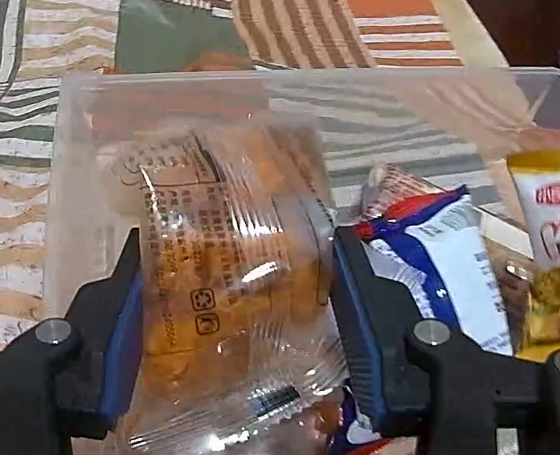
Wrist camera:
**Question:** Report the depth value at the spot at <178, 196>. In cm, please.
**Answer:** Somewhere near 10.2 cm.

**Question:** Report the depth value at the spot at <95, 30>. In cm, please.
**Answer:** Somewhere near 33.7 cm.

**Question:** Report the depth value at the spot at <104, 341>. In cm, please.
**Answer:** Somewhere near 7.9 cm.

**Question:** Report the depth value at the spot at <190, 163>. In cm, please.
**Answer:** Somewhere near 10.8 cm.

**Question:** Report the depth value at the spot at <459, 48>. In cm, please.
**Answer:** Somewhere near 43.9 cm.

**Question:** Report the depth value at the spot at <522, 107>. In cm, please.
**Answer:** Somewhere near 22.8 cm.

